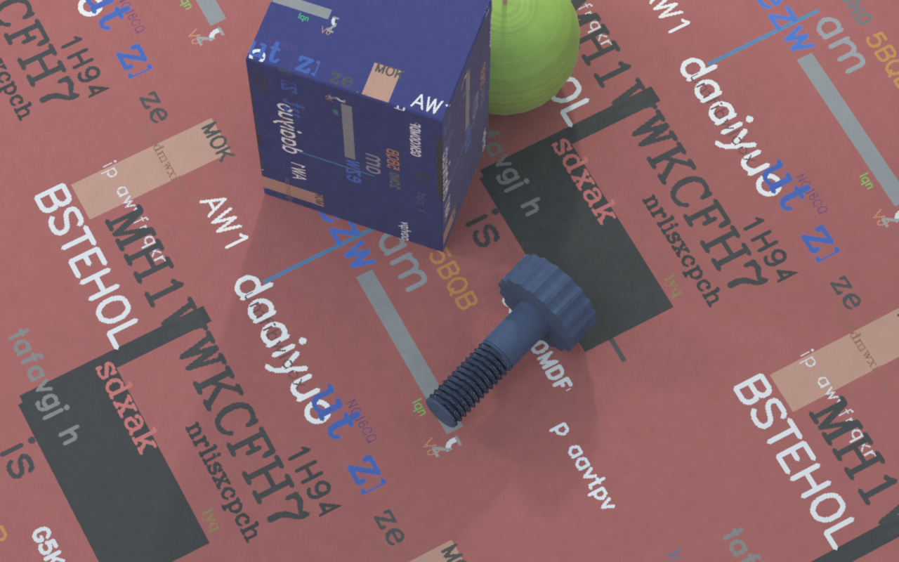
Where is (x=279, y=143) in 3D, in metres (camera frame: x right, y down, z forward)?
(-0.082, -0.066, 1.325)

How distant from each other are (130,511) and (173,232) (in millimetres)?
148

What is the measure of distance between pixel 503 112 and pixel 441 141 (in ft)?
0.391

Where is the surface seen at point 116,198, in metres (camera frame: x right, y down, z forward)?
(-0.167, -0.042, 1.385)

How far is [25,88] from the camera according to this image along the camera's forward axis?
55.52 inches

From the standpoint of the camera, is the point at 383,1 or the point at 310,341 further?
the point at 310,341

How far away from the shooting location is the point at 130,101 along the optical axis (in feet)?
4.617

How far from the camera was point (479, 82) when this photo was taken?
4.296 feet

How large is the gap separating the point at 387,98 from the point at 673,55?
0.744 ft

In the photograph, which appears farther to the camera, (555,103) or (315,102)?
(555,103)

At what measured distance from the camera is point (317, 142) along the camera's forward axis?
1.308 metres

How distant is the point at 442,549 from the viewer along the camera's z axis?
131.2 cm

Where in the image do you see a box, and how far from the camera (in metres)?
(373,109), 1.255 metres

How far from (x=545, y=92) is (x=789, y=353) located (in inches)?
6.94

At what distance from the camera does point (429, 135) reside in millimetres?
1259

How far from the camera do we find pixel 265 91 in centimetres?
127.8

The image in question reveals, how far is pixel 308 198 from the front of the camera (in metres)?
1.372
